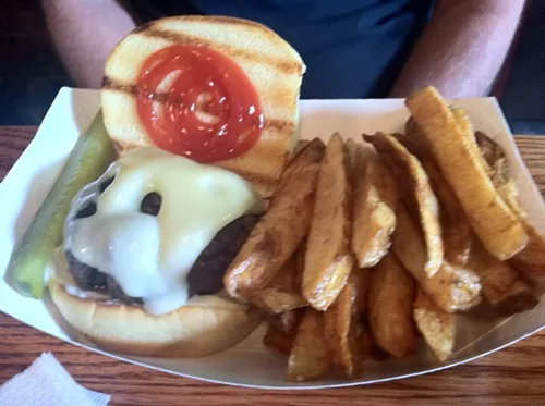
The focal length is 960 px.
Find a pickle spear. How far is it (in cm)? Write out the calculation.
Location: (58, 208)
Opposite edges: (16, 288), (101, 114)
Span in pixels = √((101 − 16)² + (288 − 114)²) = 194 px
Physical span ≈ 11.2 cm
Distance from the camera = focal length × physical span ÷ span in pixels = 960 × 11.2 ÷ 194 = 55.4 cm
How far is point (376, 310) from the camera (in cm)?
47.1
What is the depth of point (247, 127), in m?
0.58
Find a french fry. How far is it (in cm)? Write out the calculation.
Location: (328, 232)
Opposite edges: (322, 308), (337, 134)
Span in pixels = √((337 − 322)² + (308 − 134)²) = 175 px
Physical span ≈ 8.5 cm
Distance from the camera = focal length × physical span ÷ span in pixels = 960 × 8.5 ÷ 175 = 46.6 cm
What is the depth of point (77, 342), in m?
0.51
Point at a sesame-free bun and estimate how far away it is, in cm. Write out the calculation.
Location: (158, 329)
Opposite edges: (62, 316), (252, 331)
Span in pixels = √((252 − 62)² + (331 − 316)²) = 191 px
Physical span ≈ 10.0 cm
Distance from the camera = focal length × physical span ÷ span in pixels = 960 × 10.0 ÷ 191 = 50.3 cm
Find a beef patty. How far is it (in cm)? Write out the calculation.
Location: (197, 272)
Opposite edges: (75, 281), (245, 240)
Span in pixels = √((245 − 75)² + (281 − 240)²) = 175 px
Physical span ≈ 9.0 cm
Distance from the camera = focal length × physical span ÷ span in pixels = 960 × 9.0 ÷ 175 = 49.4 cm
